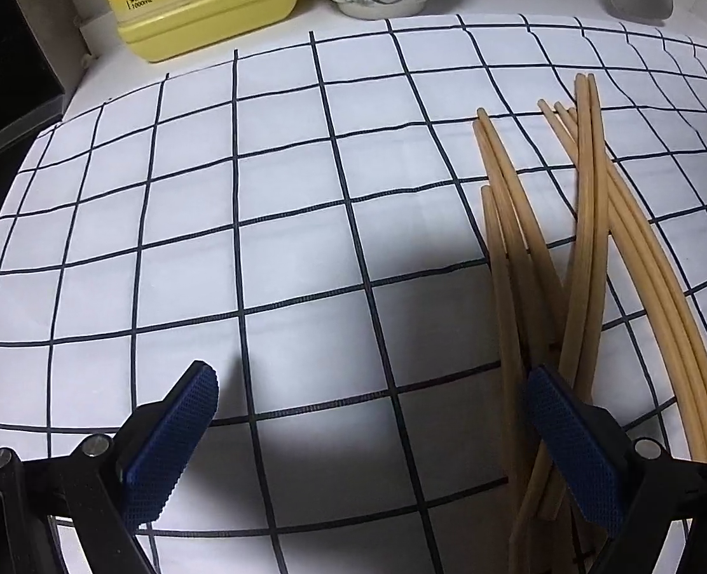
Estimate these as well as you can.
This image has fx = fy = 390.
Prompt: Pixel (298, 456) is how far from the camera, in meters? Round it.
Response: 0.12

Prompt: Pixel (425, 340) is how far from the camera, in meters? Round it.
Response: 0.13

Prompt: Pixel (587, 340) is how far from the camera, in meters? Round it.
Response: 0.12

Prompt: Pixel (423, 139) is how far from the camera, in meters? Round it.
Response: 0.17

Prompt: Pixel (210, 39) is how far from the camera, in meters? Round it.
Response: 0.23

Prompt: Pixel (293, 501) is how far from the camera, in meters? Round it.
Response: 0.11

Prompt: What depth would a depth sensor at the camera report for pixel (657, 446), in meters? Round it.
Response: 0.06

